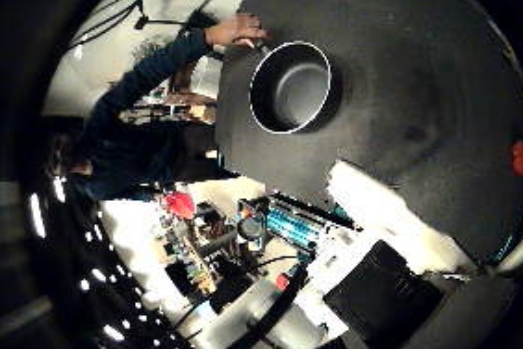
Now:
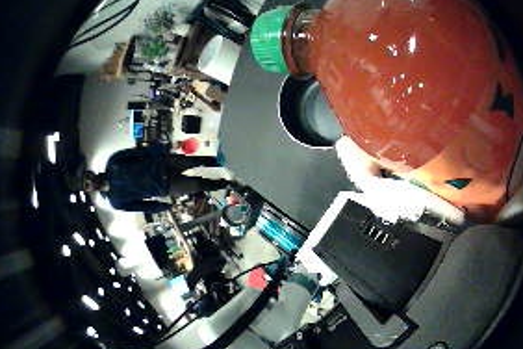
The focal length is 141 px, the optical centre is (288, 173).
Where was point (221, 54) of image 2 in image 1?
[208, 71]
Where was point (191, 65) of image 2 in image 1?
[184, 89]
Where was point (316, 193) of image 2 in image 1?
[315, 162]
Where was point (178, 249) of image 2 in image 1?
[199, 273]
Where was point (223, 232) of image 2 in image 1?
[244, 252]
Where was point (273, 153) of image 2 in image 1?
[266, 135]
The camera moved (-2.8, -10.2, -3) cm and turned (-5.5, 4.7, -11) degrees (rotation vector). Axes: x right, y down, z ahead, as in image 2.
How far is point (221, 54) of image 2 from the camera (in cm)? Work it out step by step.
Match in image 1: (208, 71)
Lens distortion: too large to triangulate
Estimated depth ≈ 65.9 cm
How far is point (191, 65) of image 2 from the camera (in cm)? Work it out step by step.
Match in image 1: (184, 89)
Lens distortion: too large to triangulate
Estimated depth ≈ 75.6 cm
